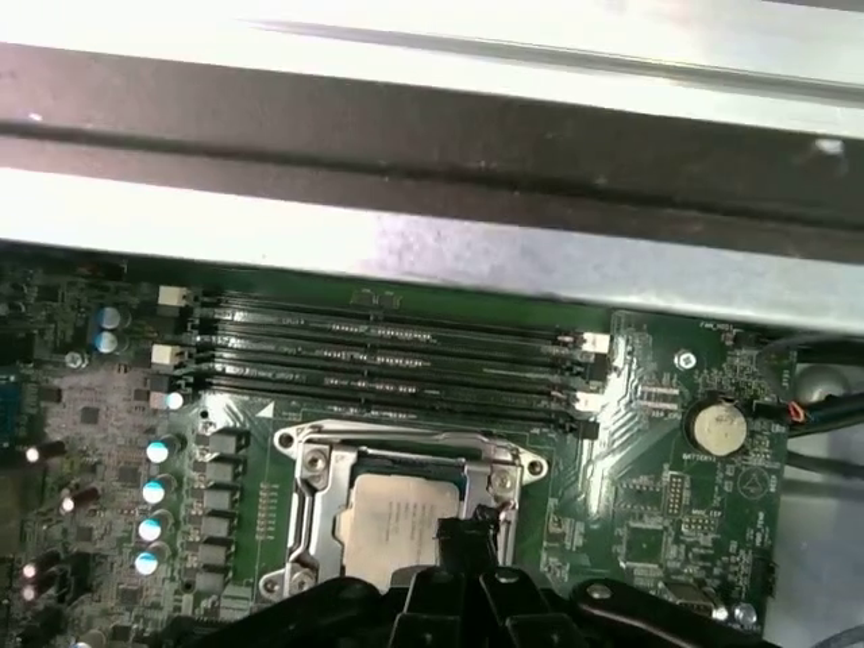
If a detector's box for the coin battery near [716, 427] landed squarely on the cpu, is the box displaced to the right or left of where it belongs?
Left

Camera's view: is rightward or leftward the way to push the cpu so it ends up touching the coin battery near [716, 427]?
Rightward

